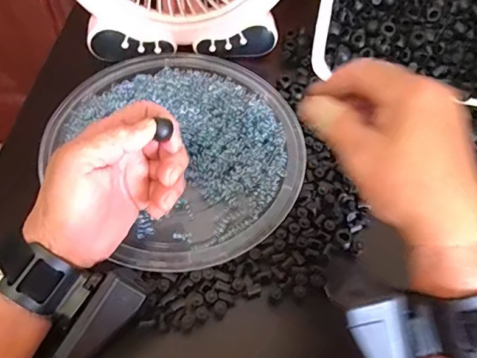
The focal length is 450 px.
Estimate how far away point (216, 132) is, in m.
0.403
